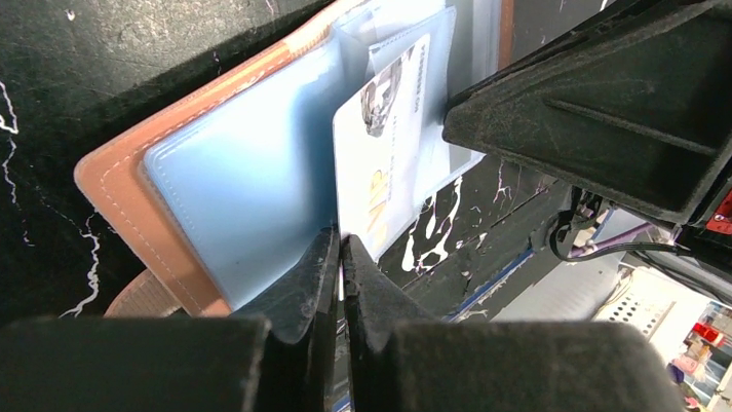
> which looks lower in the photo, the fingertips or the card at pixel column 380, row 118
the fingertips
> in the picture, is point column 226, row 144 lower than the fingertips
no
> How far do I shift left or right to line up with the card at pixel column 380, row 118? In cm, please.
right: 1.3 centimetres
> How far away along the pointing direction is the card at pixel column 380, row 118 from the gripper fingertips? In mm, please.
~24 millimetres
